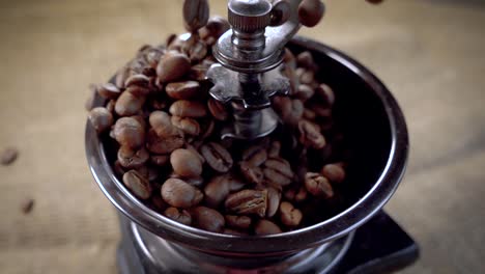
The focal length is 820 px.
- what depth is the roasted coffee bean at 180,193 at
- 21.8 centimeters.
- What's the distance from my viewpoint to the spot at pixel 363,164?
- 25.1 centimeters.
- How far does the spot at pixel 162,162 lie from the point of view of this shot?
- 22.8 centimeters.
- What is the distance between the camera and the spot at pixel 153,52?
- 25.2 centimeters.
